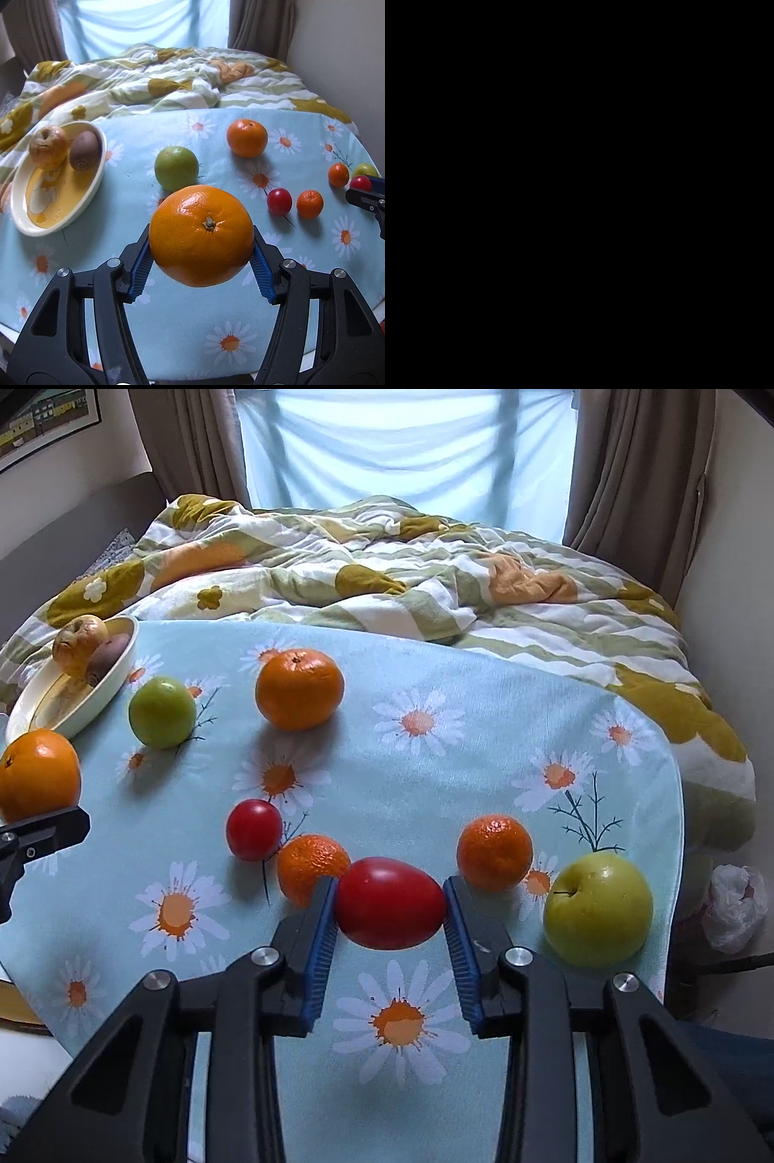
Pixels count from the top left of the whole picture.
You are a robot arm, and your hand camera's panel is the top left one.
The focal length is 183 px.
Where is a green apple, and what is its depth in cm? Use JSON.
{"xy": [176, 168], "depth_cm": 19.3}
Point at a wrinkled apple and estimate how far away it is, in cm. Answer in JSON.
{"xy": [48, 146], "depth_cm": 18.6}
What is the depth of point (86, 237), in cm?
18.4
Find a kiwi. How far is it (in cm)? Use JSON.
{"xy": [84, 150], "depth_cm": 20.6}
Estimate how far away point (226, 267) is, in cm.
8.0
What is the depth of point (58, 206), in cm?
19.4
